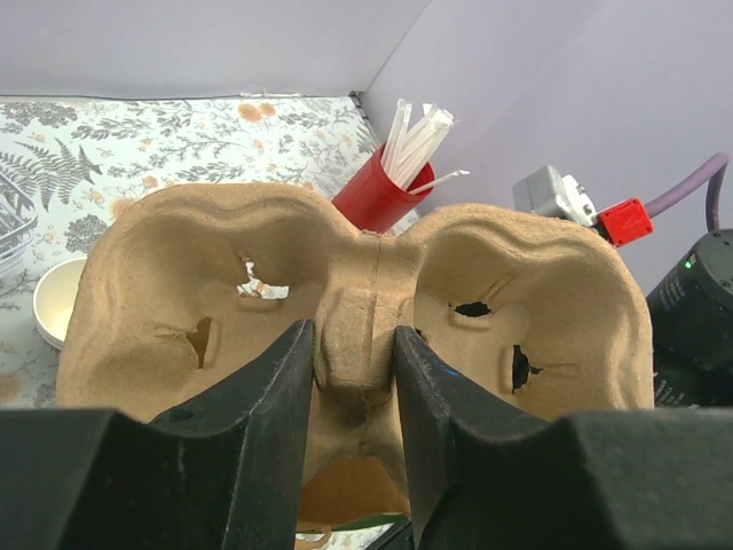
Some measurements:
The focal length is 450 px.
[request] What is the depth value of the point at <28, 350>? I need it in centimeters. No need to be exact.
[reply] 47 centimetres.
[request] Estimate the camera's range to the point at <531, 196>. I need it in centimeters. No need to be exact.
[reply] 23 centimetres.
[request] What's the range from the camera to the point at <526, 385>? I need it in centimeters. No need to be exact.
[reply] 18 centimetres.
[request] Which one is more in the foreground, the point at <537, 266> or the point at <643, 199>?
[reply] The point at <537, 266>.
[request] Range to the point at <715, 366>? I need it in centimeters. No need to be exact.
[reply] 24 centimetres.
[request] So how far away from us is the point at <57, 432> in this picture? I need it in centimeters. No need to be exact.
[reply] 3 centimetres.
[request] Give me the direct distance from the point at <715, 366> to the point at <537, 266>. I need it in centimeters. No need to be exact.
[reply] 16 centimetres.
